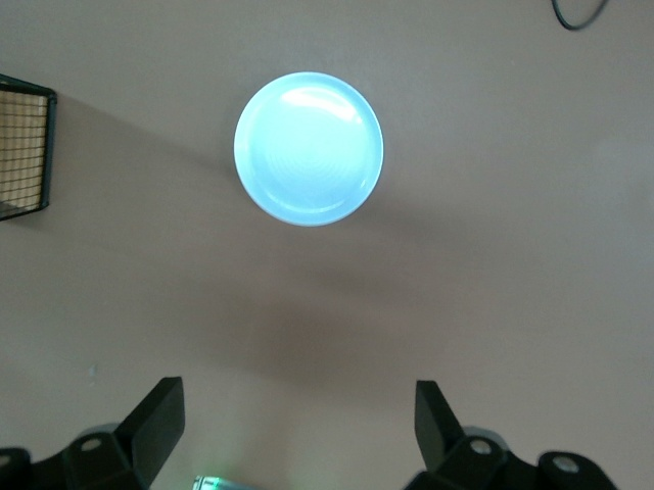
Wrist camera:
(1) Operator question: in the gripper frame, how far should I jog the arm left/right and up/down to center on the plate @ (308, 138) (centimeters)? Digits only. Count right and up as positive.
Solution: [-1.3, 15.6]
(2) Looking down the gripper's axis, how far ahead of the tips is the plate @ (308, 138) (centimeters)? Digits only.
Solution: 35.4
